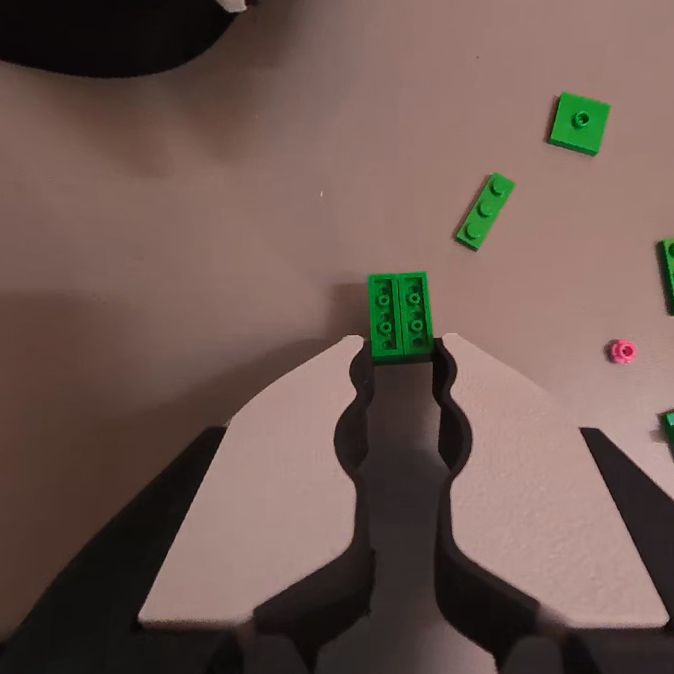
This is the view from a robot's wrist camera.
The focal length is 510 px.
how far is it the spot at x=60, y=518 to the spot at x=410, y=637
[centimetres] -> 10.8
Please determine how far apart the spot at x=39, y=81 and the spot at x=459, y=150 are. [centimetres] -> 13.0
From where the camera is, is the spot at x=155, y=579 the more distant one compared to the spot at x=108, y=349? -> no
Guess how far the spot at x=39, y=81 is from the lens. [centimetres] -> 17.6
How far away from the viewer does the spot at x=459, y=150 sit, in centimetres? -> 16.2
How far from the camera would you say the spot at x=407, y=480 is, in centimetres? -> 14.8
